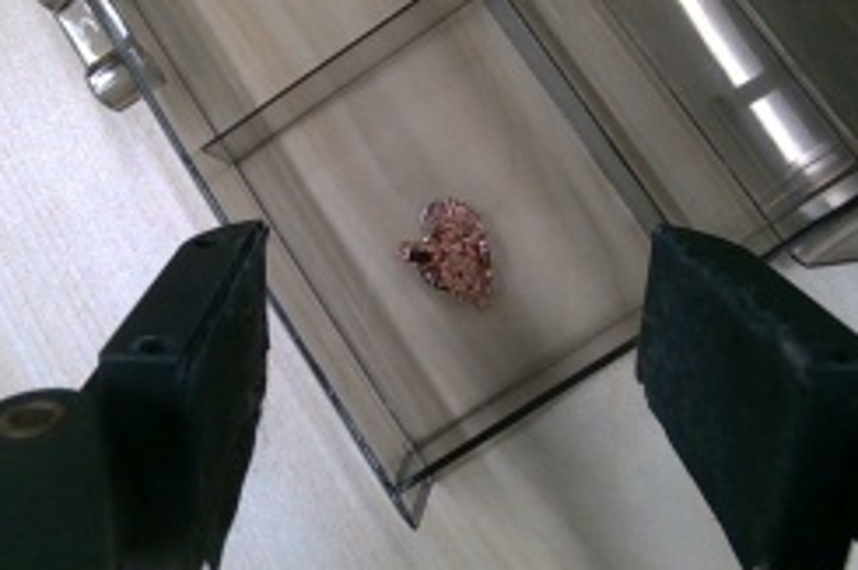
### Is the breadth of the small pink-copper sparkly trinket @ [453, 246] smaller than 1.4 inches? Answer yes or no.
yes

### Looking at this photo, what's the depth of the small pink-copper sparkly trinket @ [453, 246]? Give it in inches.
approx. 6.2 inches

